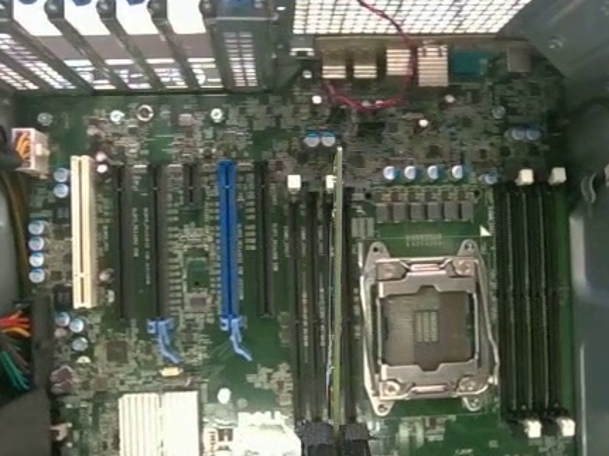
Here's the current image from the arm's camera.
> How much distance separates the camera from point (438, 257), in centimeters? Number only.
33.2
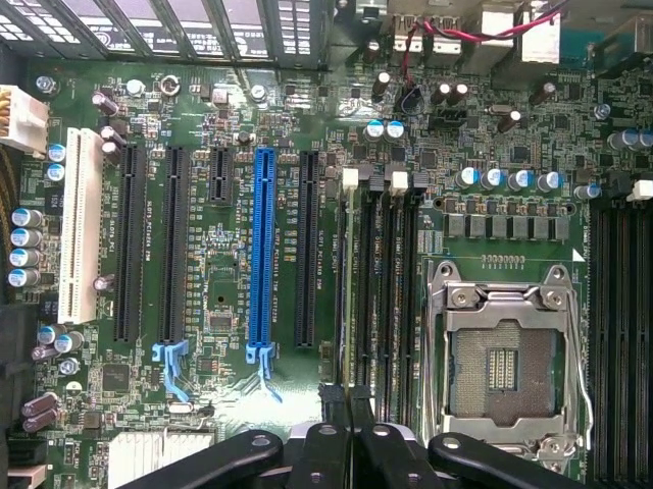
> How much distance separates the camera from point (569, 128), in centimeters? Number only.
20.0
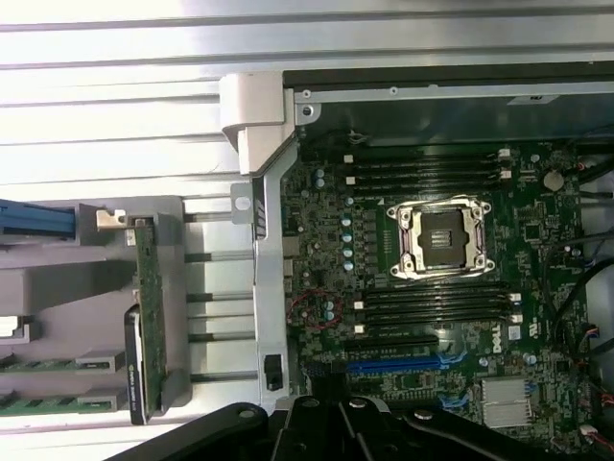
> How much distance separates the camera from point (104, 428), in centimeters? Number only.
36.9
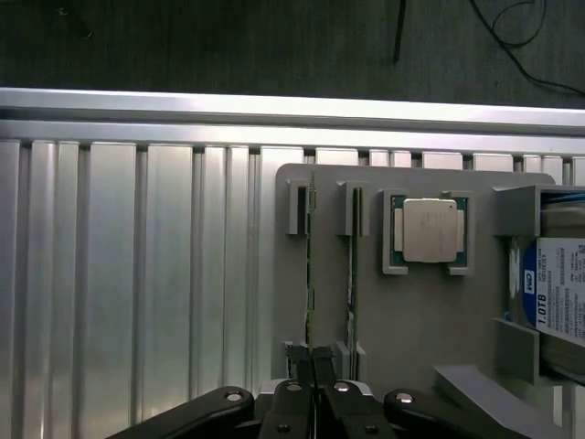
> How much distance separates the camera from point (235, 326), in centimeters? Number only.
25.5
